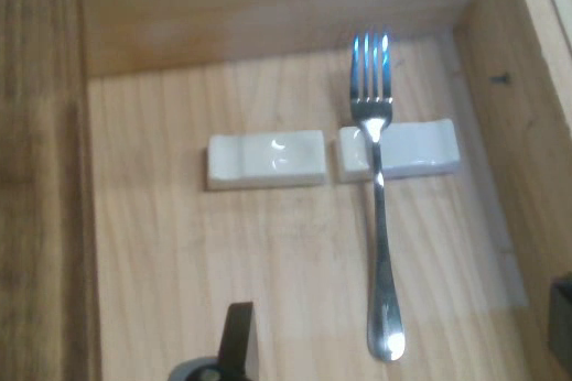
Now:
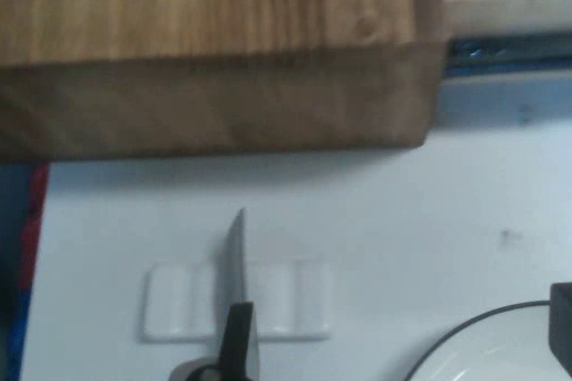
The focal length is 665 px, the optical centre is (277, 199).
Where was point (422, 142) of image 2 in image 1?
out of view
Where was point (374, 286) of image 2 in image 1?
out of view
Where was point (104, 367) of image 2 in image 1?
out of view
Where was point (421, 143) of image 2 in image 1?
out of view
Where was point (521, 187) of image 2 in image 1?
out of view
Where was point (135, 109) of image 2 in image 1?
out of view
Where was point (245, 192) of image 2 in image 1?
out of view
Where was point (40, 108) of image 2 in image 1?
out of view
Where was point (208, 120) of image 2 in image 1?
out of view
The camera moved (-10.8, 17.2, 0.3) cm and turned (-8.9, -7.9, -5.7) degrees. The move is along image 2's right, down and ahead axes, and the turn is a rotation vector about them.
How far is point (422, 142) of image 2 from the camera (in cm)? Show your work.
In image 1: out of view, so can't triangulate
Depth by eye ≈ 39.1 cm
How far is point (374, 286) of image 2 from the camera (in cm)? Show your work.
In image 1: out of view, so can't triangulate
Depth by eye ≈ 37.4 cm
